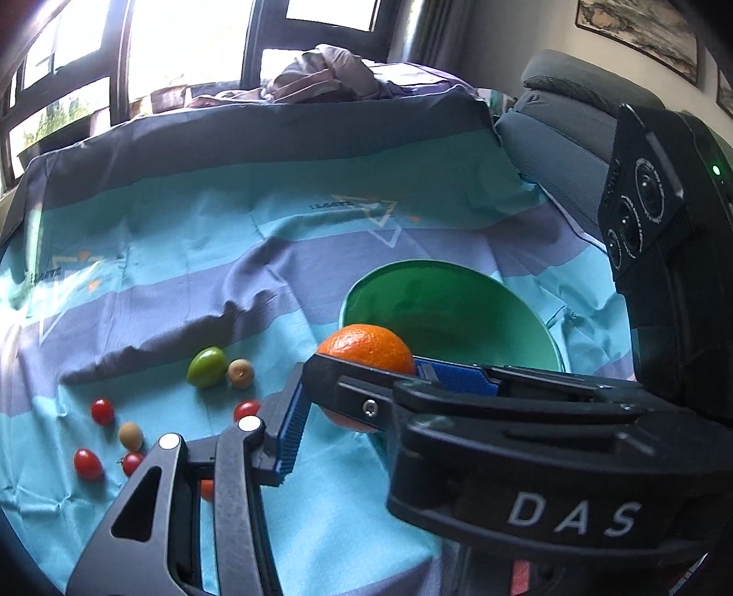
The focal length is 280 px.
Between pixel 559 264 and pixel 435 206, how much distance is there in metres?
0.309

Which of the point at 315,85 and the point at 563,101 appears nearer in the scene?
the point at 315,85

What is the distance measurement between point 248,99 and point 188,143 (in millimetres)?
192

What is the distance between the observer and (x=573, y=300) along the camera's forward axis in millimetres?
454

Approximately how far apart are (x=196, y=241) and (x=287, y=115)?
0.329 meters

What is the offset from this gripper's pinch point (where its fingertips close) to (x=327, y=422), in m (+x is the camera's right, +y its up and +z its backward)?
(-0.031, -0.061, -0.075)

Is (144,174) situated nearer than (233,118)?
Yes

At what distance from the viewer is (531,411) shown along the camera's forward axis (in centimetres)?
4.8

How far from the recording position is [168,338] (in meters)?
0.227

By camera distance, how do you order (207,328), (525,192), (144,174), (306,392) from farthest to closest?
(525,192), (144,174), (207,328), (306,392)

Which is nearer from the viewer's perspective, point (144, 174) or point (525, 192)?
point (144, 174)

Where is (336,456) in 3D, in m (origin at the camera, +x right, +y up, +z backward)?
(-0.024, -0.122, -0.195)

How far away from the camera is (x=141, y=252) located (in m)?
0.337

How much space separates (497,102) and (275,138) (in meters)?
0.844

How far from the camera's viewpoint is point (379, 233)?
1.542 ft

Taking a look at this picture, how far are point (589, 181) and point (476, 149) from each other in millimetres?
330

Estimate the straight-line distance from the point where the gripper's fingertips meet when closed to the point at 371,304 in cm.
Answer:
14.4

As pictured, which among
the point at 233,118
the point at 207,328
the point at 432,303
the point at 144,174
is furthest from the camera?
the point at 233,118

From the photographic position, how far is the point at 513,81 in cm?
80.8

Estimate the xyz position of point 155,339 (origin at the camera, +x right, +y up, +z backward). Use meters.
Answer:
(-0.212, -0.040, -0.220)

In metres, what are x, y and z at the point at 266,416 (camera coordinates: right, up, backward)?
(-0.032, -0.037, -0.080)

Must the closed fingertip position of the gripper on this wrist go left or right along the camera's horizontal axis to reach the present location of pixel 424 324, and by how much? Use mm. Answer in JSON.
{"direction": "right", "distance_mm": 63}

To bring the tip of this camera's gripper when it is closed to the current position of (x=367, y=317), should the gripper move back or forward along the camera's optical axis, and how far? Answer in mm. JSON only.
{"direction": "forward", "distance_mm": 134}

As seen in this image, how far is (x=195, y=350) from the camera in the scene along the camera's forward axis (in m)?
0.242

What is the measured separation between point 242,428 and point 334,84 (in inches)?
25.17

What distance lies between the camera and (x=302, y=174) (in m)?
0.532

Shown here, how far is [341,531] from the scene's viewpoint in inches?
5.98
